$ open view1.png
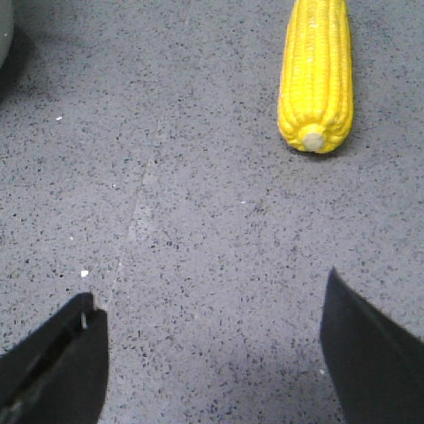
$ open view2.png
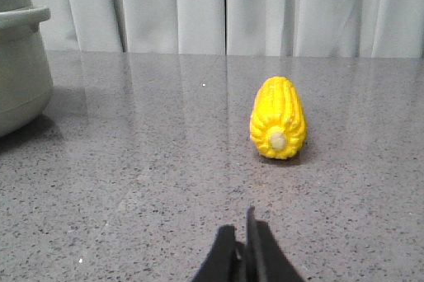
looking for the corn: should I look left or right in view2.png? right
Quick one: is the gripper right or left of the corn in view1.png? left
